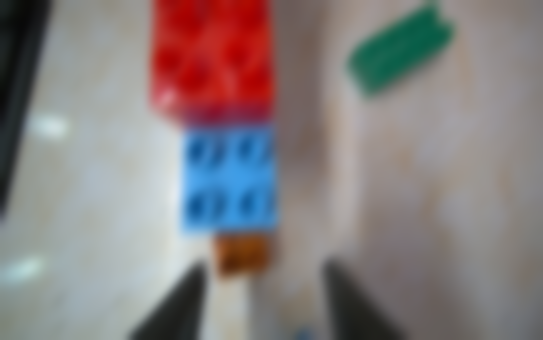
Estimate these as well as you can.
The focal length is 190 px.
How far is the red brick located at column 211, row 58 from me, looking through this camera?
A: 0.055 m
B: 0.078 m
A
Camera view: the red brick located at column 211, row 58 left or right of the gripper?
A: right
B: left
B
